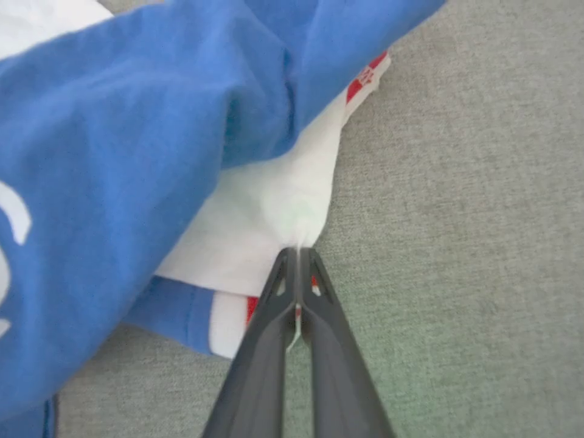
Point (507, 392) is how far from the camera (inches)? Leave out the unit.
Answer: 4.0
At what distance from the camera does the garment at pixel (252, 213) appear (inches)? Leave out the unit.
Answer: 4.0
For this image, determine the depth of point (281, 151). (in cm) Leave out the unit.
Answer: 9.7
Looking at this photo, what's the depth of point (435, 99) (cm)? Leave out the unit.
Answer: 12.2
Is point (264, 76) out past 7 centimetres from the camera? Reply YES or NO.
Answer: YES
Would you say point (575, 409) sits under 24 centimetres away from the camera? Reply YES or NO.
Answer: YES
